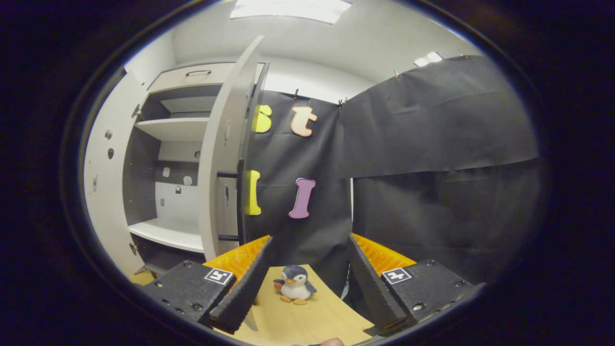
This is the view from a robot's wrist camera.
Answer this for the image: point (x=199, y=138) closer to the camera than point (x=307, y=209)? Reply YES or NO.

YES

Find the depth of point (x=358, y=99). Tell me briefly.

Relative to the camera, point (x=358, y=99) sits at a depth of 41.7 in.

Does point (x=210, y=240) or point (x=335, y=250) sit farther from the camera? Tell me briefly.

Of point (x=210, y=240) and point (x=335, y=250), the one farther from the camera is point (x=335, y=250).

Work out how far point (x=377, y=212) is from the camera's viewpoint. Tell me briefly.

Point (x=377, y=212) is at a depth of 32.4 in.

